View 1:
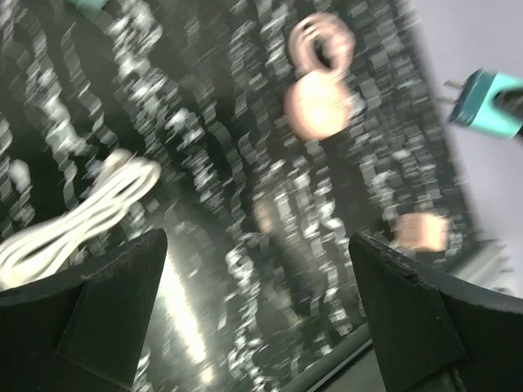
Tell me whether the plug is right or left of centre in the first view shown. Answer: Right.
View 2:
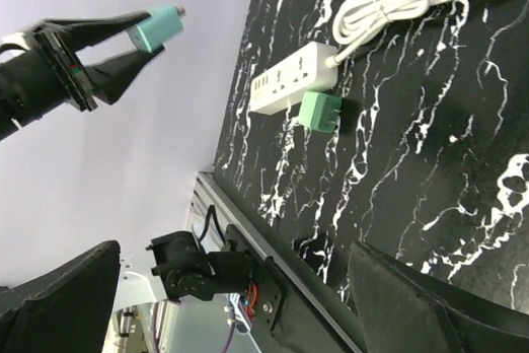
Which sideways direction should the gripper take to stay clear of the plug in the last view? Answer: Right.
